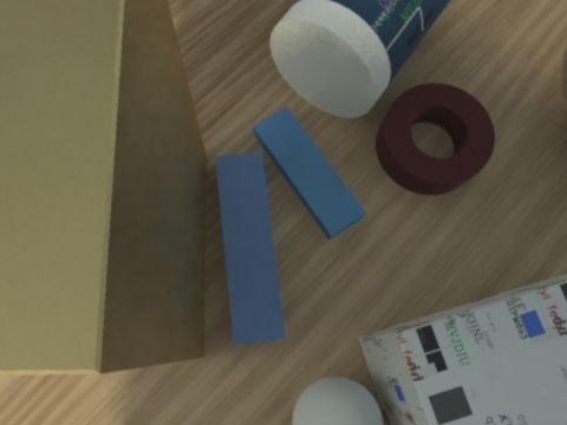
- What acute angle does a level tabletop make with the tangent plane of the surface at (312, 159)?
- 0 degrees
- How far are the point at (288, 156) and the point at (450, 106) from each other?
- 9.6 cm
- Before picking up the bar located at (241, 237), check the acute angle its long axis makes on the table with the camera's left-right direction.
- 83 degrees
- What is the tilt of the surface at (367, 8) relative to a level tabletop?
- 13 degrees
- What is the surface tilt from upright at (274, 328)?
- 90 degrees
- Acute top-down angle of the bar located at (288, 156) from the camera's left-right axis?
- 56 degrees
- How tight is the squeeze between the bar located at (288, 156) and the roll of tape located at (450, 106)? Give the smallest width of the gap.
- 2.8 cm
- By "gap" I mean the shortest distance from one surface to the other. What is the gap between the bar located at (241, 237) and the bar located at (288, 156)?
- 0.6 cm
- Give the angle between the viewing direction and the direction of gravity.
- 17 degrees
